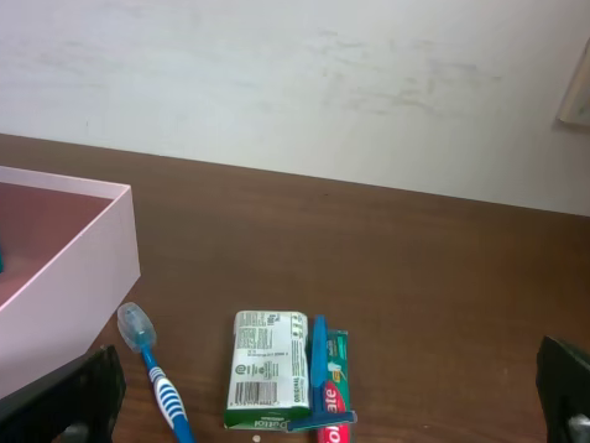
> Explaining to a person looking back at the camera: is the blue toothbrush at <135, 324> on their left or right relative to the toothpaste tube at <335, 379>?
right
> If someone at the camera is told to take the rightmost of the two, which do they pick, the blue toothbrush at <135, 324> or the toothpaste tube at <335, 379>?
the toothpaste tube
